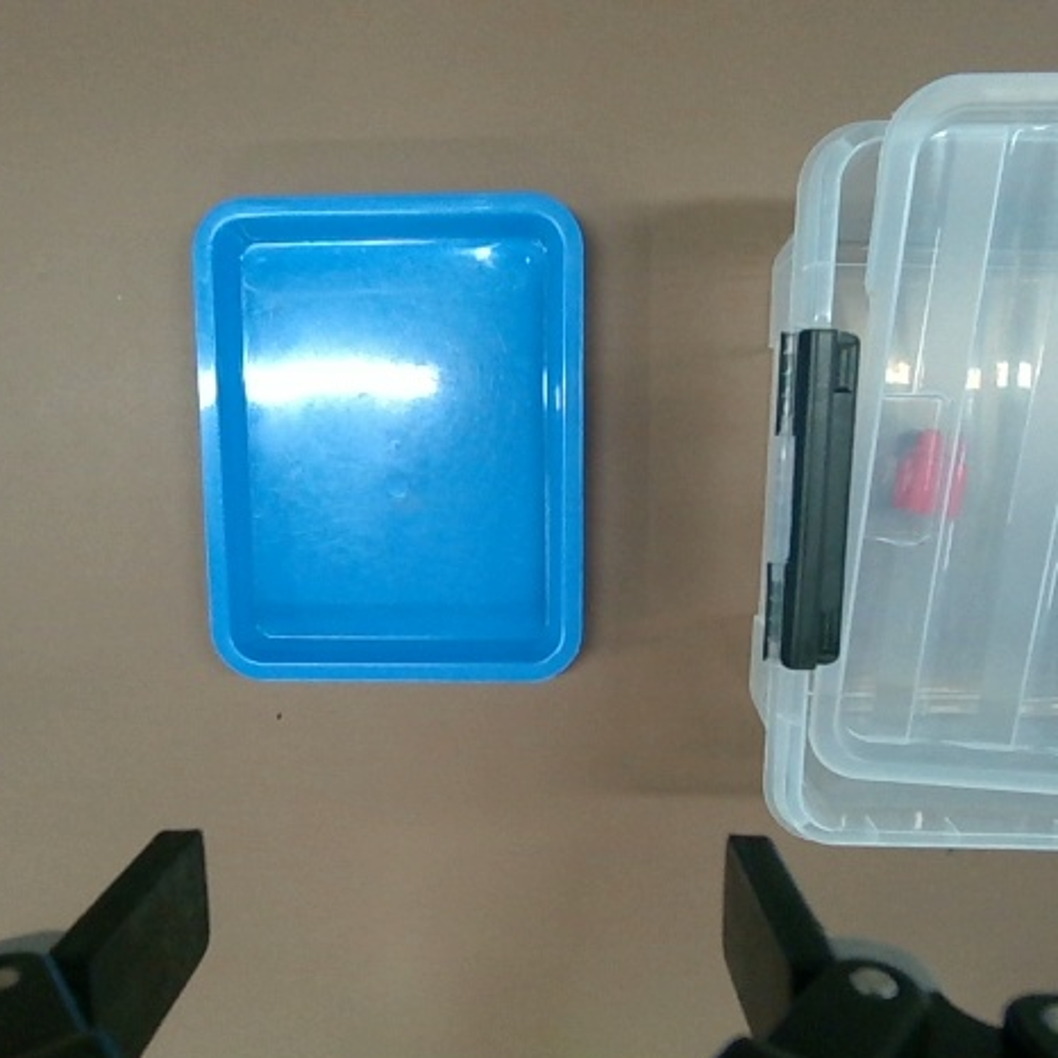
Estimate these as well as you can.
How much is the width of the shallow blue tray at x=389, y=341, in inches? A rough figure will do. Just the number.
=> 10
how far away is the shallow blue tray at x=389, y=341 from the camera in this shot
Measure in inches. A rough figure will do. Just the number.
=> 24
